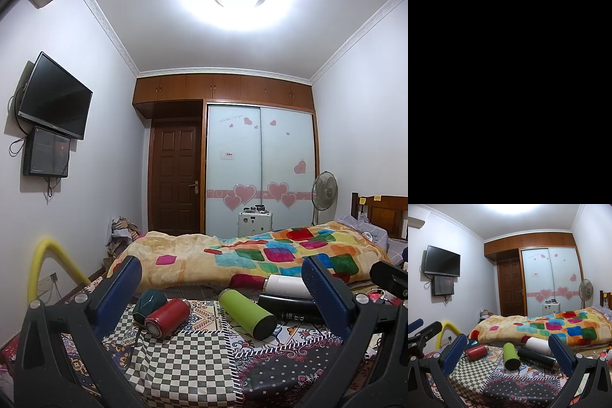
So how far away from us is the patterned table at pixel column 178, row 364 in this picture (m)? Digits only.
0.26
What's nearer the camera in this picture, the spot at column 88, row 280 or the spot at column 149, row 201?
spot at column 88, row 280
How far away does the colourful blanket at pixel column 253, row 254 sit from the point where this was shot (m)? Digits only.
0.92
